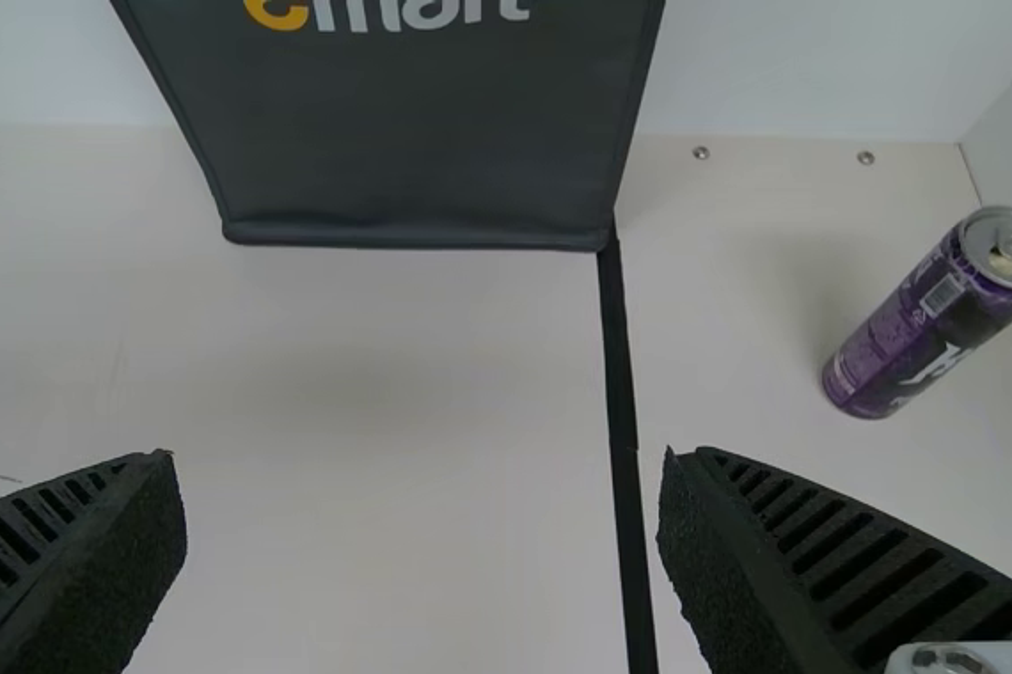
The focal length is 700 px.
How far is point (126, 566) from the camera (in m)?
0.094
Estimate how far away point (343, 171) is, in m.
0.475
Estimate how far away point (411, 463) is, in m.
0.464
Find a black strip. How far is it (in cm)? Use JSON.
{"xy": [622, 446], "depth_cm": 47.2}
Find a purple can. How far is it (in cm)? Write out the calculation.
Position in the image: (931, 321)
Endpoints: (907, 274), (968, 353)
Size in pixels = sqrt((968 - 907)^2 + (353 - 274)^2) = 100 px
Real size: about 5.6 cm
Distance = focal length * real size / size in pixels = 700 * 5.6 / 100 = 39.2 cm
